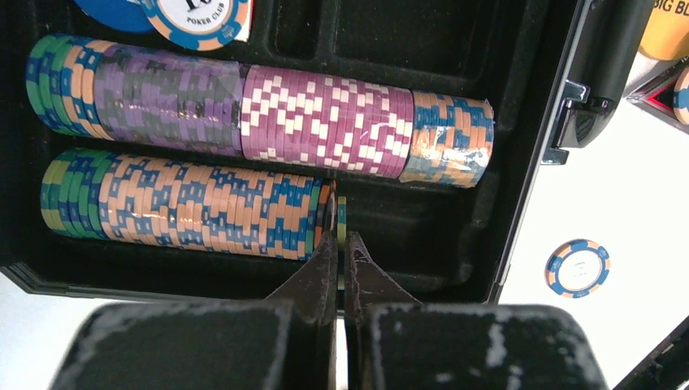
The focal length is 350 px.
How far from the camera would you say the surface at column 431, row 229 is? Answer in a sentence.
The depth of the surface at column 431, row 229 is 7.3 inches.
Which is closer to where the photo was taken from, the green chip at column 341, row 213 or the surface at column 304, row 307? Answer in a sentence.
Weighing the green chip at column 341, row 213 against the surface at column 304, row 307 for camera distance, the nearer is the surface at column 304, row 307.
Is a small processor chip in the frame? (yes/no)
No
